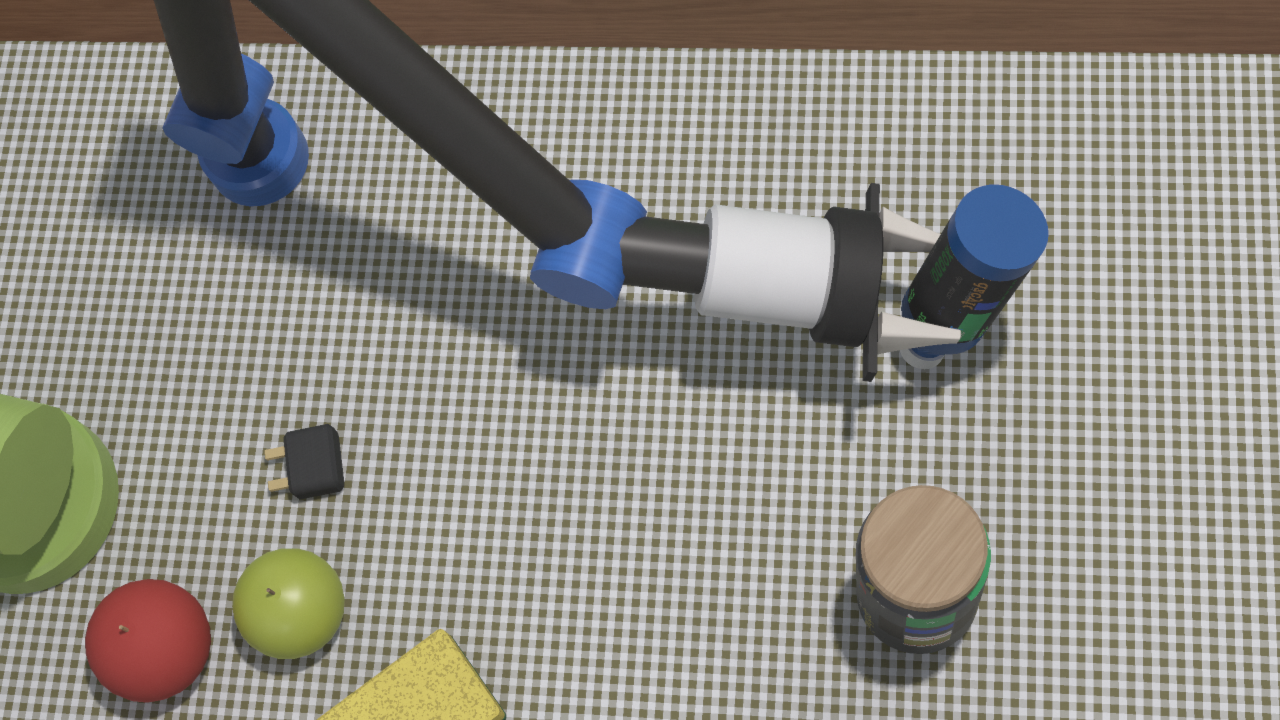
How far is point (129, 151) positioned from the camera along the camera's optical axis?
1317 mm

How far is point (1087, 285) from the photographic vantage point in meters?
1.200

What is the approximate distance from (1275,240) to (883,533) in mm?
375

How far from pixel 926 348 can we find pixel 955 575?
17.9 centimetres

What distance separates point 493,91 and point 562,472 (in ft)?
0.945

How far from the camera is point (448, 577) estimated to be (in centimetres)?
118.7

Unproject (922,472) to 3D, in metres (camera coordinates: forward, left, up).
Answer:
(1.173, -0.182, -0.072)

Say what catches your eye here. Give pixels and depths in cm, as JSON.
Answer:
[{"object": "plug", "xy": [310, 462], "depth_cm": 120.0}]

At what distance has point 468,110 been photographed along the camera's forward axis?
1.013 m

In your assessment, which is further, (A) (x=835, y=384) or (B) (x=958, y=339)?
(A) (x=835, y=384)

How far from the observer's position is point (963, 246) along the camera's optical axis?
1.033 meters

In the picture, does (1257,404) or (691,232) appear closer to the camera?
(691,232)

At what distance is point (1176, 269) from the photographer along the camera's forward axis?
1197 mm

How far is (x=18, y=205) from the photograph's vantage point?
131.4 centimetres

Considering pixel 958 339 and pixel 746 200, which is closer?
pixel 958 339

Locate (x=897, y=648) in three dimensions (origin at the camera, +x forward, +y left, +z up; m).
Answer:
(1.127, -0.160, -0.179)

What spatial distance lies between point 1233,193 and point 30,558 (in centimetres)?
82.8

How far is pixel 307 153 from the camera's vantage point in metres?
1.291
